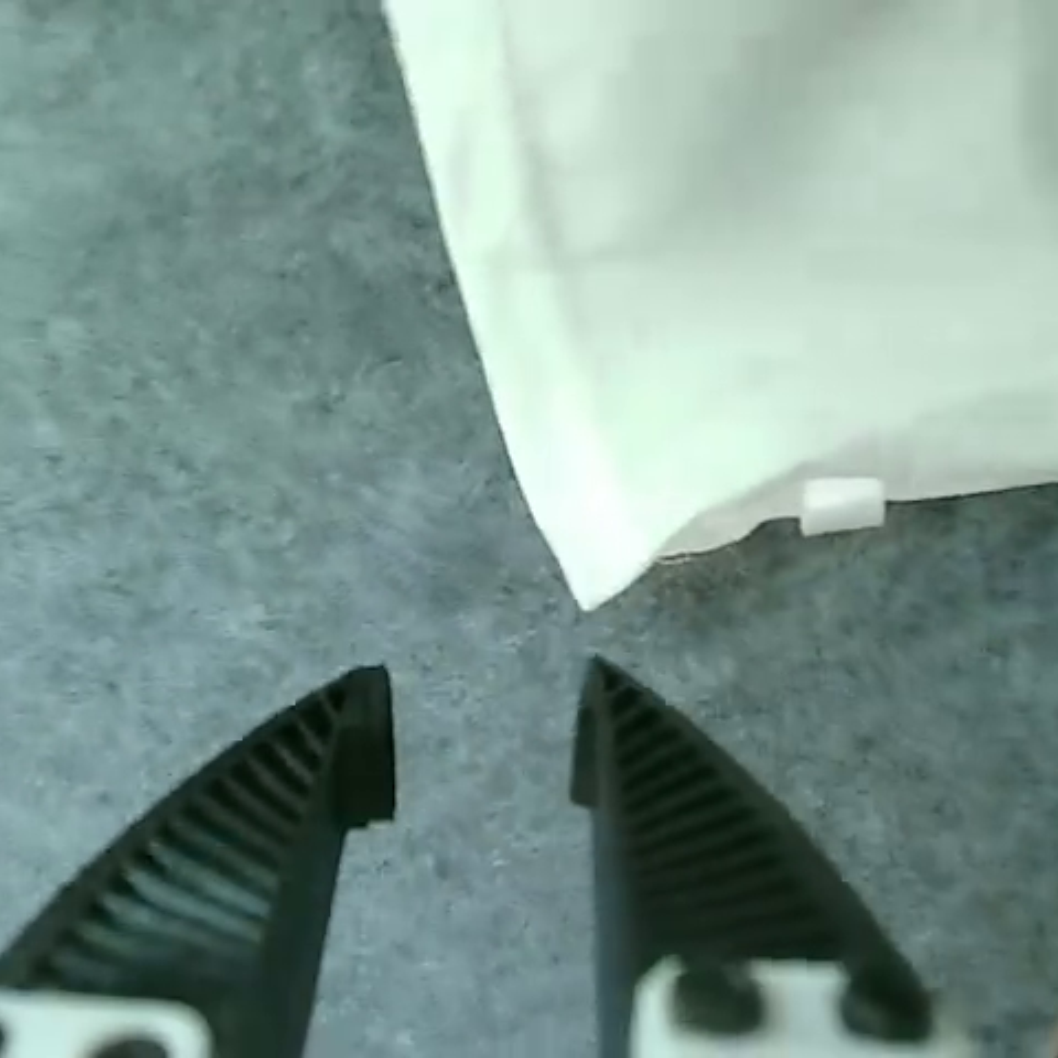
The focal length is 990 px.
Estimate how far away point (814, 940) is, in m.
0.083
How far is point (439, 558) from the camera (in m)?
0.207
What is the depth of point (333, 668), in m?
0.219
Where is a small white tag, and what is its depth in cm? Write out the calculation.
Position in the image: (838, 505)
Endpoints: (801, 506), (884, 506)
Size in the image = 884 - 801 = 83 px
Physical size ≈ 1.5 cm
Distance from the camera = focal length · physical size / size in the image = 990 · 1.5 / 83 = 17.9 cm
